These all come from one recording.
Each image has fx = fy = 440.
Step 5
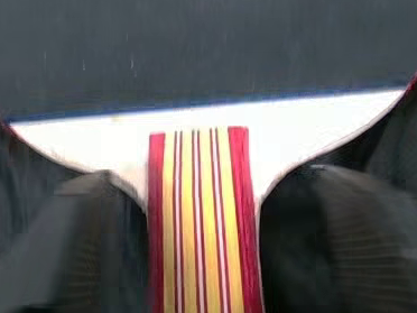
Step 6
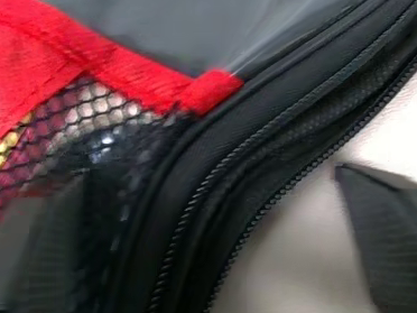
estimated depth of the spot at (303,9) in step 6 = 10.7 cm.
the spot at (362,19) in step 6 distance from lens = 10.8 cm.
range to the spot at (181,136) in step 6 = 9.8 cm.
